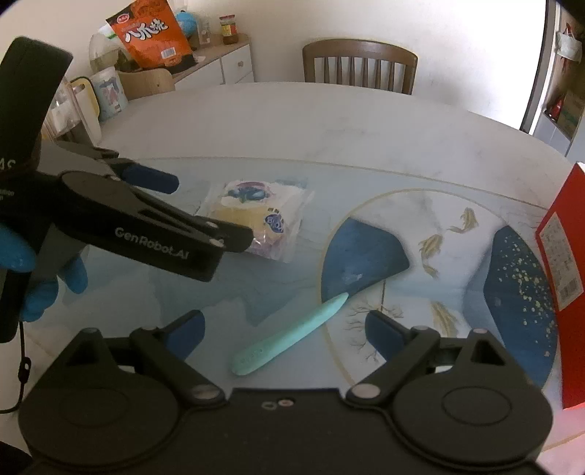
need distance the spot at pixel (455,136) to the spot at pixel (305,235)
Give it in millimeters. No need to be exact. ~330 mm
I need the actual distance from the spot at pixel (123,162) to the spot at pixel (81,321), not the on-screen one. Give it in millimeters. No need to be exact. ~151 mm
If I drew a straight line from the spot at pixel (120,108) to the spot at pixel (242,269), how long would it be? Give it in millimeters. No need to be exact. ~633 mm
